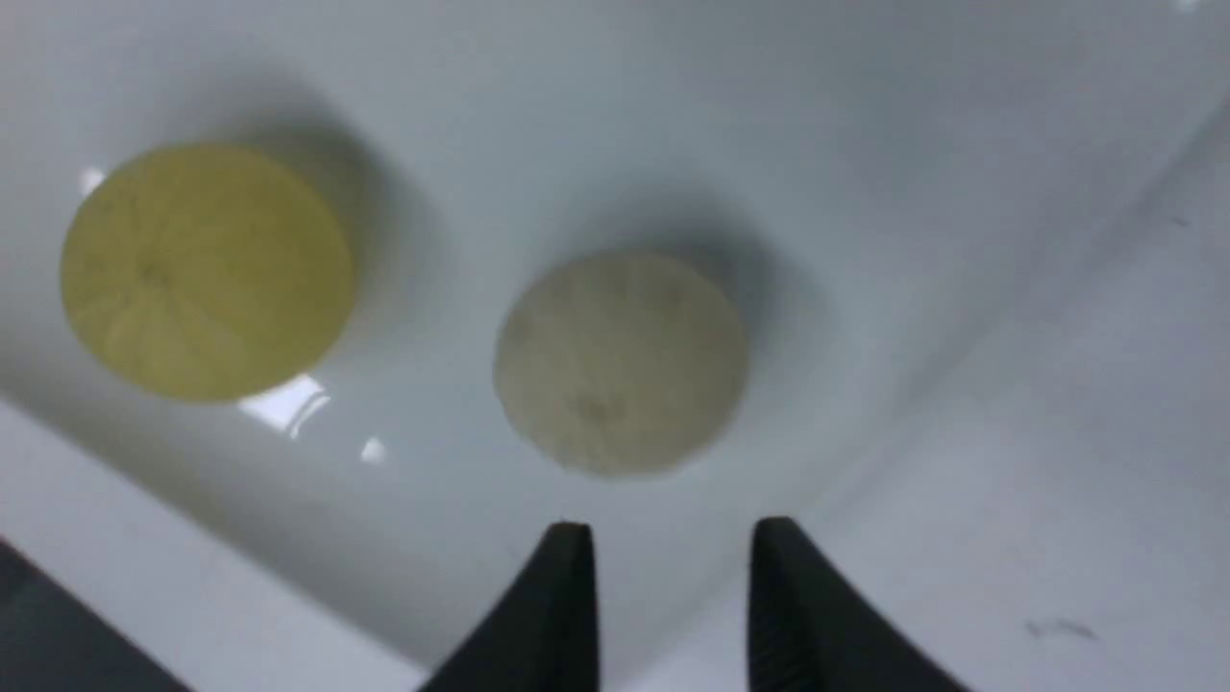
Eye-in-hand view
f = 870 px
<question>Tallying items from right to left across the image, does the beige bun at (621, 360) get tallied before the yellow bun at (208, 267)?</question>
<answer>yes</answer>
<question>A horizontal scan of the image sees the beige bun at (621, 360) before the yellow bun at (208, 267). At which edge, left or right, does the scan finish?</question>
<answer>left</answer>
